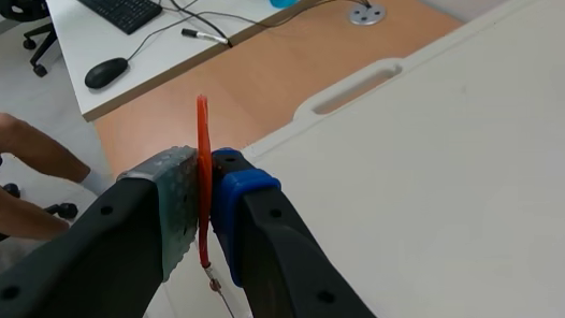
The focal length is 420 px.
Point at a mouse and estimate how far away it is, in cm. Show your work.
Location: (111, 70)
Edges: (87, 85), (126, 59)
Size in the image = √((126 - 87)² + (85 - 59)²) = 47 px
Actual size ≈ 10.5 cm
Depth = focal length × actual size / size in the image = 420 × 10.5 / 47 = 93.8 cm
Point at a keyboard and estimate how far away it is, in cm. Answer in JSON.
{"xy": [122, 6], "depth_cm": 110.8}
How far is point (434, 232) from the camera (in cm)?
32.4
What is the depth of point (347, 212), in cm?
35.3
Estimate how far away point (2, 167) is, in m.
1.998
